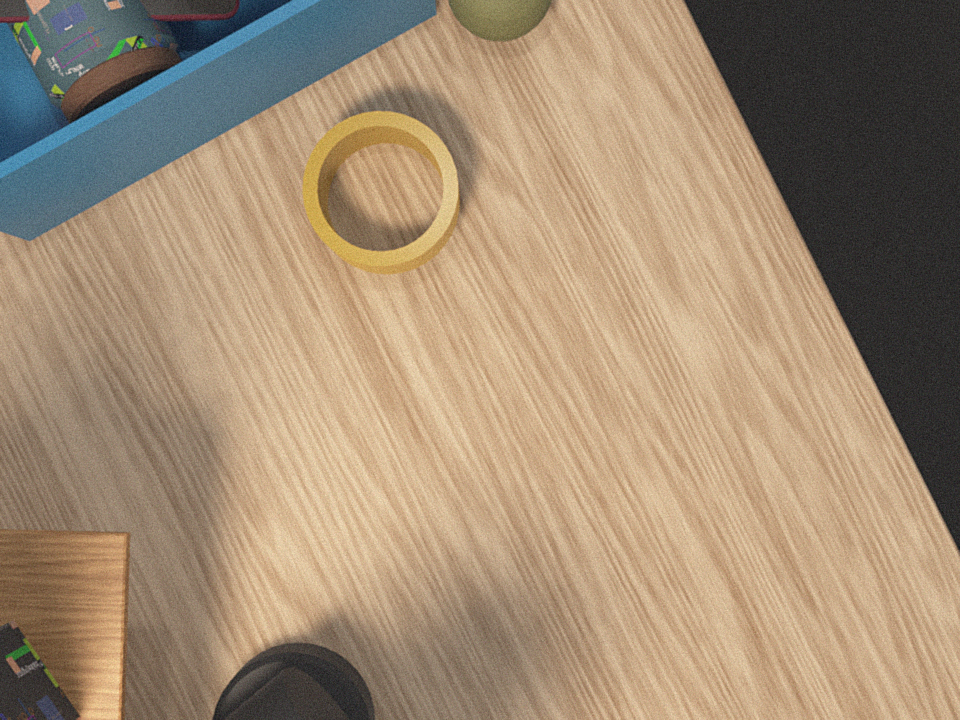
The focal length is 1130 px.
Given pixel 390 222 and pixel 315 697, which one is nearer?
pixel 315 697

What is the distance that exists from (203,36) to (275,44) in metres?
0.12

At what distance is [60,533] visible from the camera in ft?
1.77

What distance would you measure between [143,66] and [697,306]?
1.205 ft

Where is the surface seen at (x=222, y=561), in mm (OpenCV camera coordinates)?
(-164, 129, 718)

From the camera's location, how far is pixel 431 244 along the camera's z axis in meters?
0.68

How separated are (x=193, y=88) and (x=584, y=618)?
0.40 meters

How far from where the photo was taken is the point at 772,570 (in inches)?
28.27

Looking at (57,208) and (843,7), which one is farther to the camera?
(843,7)

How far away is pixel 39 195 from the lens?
25.89 inches

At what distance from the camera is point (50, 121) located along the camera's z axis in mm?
723

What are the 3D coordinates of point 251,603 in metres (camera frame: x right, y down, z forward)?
(-0.146, 0.155, 0.718)

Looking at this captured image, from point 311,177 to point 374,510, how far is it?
21.3 cm

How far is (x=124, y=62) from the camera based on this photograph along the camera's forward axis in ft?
2.12

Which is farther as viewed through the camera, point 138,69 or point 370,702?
point 370,702

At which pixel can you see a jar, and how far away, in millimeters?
[93, 50], 640 millimeters

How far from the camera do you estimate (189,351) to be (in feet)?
2.37

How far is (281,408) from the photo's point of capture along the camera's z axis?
721 millimetres
